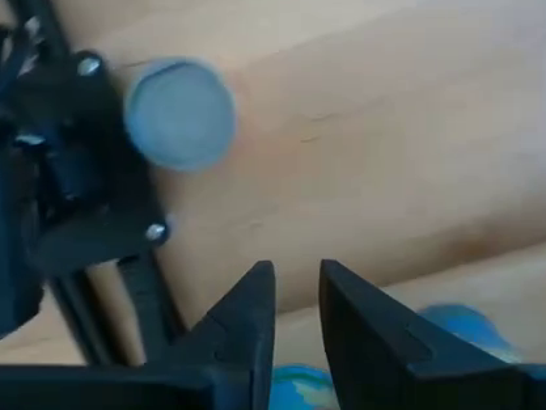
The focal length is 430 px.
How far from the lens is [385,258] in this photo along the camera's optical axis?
0.983ft

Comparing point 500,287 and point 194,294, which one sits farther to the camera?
point 194,294

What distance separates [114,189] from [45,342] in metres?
0.146

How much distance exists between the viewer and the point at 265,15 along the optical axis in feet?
0.846

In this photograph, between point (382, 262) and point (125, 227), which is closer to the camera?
point (125, 227)

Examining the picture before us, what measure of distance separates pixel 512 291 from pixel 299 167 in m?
0.148

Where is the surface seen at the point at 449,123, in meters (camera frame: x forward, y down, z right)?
(0.274, -0.052, 0.112)

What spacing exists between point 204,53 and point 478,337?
228 millimetres

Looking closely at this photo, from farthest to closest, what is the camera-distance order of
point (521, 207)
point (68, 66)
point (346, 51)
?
point (521, 207) > point (346, 51) > point (68, 66)

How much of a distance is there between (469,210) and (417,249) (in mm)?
43

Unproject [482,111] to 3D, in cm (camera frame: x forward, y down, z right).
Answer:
(27.2, -5.8, 13.1)

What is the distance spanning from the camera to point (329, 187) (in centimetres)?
28.7

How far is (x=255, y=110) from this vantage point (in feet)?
0.898

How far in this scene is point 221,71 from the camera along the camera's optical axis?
0.877ft

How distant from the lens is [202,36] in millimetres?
261

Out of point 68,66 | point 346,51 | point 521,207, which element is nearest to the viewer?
point 68,66

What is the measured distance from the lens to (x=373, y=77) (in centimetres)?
26.7

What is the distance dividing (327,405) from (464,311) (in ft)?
0.316

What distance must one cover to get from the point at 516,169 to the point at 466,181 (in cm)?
3.2

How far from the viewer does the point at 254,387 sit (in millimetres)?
61

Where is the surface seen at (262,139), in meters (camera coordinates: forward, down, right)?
(0.279, -0.043, -0.007)

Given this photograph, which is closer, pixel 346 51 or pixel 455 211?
pixel 346 51

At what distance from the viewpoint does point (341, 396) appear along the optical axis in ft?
0.274
